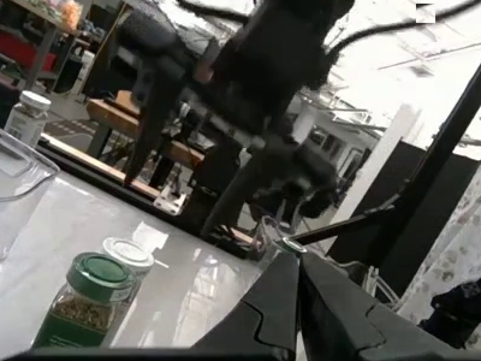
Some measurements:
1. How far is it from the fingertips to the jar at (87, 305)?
20.4 cm
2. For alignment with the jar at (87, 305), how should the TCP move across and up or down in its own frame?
left 13.0 cm, down 9.7 cm
